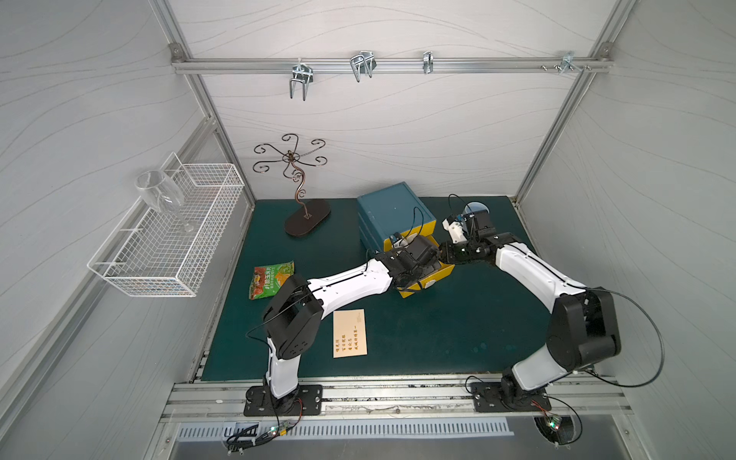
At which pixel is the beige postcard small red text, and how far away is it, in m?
(350, 338), 0.860 m
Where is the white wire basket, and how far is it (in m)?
(188, 218), 0.748 m
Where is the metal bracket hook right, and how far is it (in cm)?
(567, 61), 78.3 cm
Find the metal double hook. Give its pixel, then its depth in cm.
(303, 73), 79.8 cm
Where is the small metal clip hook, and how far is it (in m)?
(427, 64), 0.799 m
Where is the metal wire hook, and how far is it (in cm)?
(365, 61), 76.7 cm
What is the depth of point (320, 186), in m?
1.20
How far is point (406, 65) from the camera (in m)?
0.80
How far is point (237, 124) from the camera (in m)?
0.99
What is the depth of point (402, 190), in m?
0.97
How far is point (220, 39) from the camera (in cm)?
79.1
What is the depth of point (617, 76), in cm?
78.6
